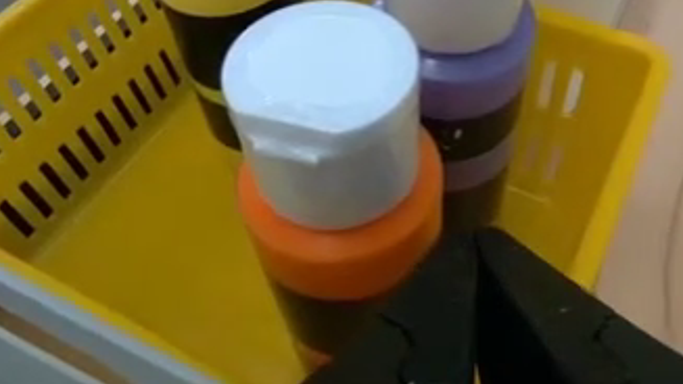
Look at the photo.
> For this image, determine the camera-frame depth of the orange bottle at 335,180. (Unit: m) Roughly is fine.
0.09
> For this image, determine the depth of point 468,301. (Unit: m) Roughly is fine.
0.08
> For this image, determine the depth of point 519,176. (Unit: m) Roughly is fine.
0.19
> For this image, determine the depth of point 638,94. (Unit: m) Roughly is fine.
0.15
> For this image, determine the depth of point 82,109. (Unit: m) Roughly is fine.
0.20
